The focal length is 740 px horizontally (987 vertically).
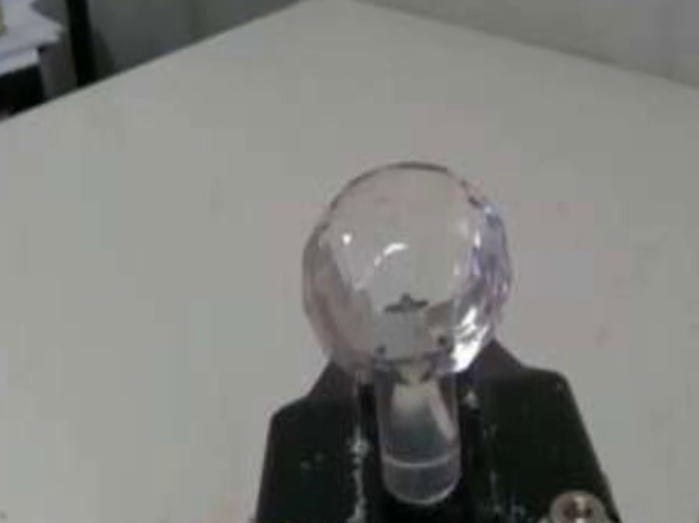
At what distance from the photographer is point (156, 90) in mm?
508

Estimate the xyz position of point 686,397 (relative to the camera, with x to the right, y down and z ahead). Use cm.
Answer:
(11.4, 3.4, 24.6)

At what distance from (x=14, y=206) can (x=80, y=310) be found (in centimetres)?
11.0

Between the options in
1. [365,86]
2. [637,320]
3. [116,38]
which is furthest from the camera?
[116,38]

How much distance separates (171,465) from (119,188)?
185mm

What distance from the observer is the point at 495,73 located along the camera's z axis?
45.9 centimetres

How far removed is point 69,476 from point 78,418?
0.078 ft

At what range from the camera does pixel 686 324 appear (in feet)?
0.892

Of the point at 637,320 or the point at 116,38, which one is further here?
the point at 116,38

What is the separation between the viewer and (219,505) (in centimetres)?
24.0

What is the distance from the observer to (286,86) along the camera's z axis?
49.1 centimetres

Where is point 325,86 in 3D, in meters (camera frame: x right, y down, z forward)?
(-0.015, -0.085, 0.483)

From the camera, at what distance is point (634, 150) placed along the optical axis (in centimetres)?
37.2

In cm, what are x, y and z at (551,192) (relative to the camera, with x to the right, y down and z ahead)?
(9.6, -2.4, 35.0)

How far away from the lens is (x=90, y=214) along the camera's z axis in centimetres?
38.8

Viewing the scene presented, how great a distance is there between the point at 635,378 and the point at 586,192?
0.109 metres

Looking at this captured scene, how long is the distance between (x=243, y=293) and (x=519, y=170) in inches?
5.75

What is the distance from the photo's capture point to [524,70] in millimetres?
457

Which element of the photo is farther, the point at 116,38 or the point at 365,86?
the point at 116,38

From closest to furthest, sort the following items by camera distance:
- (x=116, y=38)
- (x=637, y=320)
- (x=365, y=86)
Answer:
(x=637, y=320) < (x=365, y=86) < (x=116, y=38)

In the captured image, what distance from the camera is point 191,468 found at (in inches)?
9.93

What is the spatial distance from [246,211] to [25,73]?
0.434 meters
